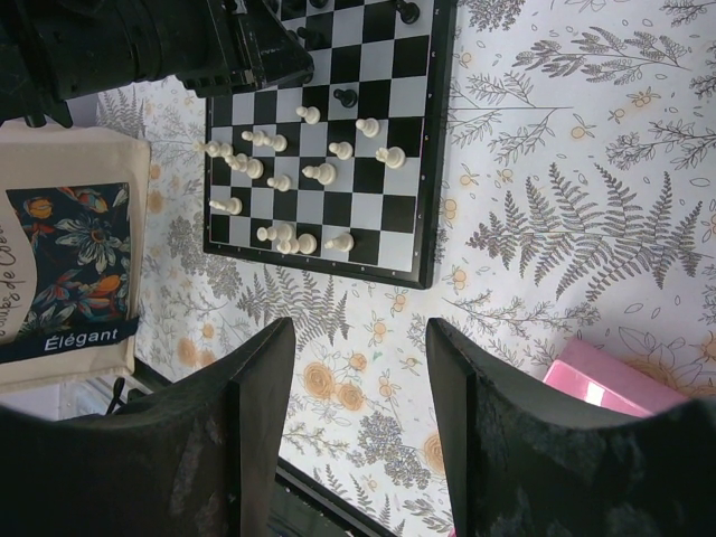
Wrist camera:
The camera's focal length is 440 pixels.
Question: I want the one farther from the camera, point 341,440 or point 437,91.
Answer: point 341,440

Question: I want the one farther from the camera, point 143,79 or point 270,483.
Answer: point 143,79

Question: I want the one farther from the camera, point 650,204 or point 118,320.
Answer: point 118,320

Question: What distance is there between point 341,440 and point 437,91 (cm)?
Answer: 34.7

Question: Is point 227,307 at less than 100 cm from the camera? Return a boolean.
Answer: true

